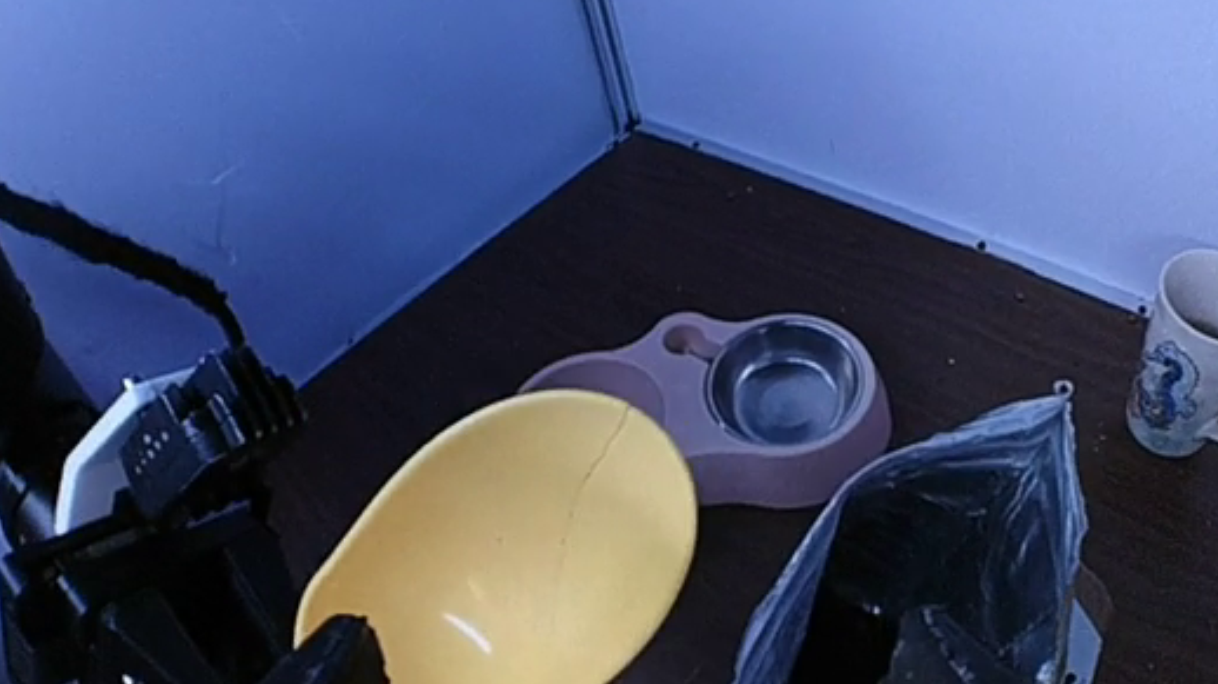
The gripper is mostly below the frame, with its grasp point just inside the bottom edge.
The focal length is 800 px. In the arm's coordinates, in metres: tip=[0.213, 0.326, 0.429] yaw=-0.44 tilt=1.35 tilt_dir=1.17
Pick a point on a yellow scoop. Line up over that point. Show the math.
Yellow scoop: at (471, 565)
Going straight down, the gripper lands: below the picture
Error right in the picture ~ -0.045 m
Error up in the picture ~ 0.045 m
Picture right, in the arm's axes = (cos(yaw), sin(yaw)) = (cos(-0.44), sin(-0.44)) = (0.905, -0.426)
Picture up, in the arm's axes = (-sin(yaw), cos(yaw)) = (0.426, 0.905)
Move = error right * picture right + error up * picture up = -0.045 * (0.905, -0.426) + 0.045 * (0.426, 0.905) = (-0.022, 0.060) m
New position = tip + move = (0.213, 0.326) + (-0.022, 0.060) = (0.191, 0.386) m
Distance to move = sqrt((-0.022)**2 + 0.060**2) = 0.064 m
Already lined up (within 0.02 m)? 0.064 >= 0.02, so no
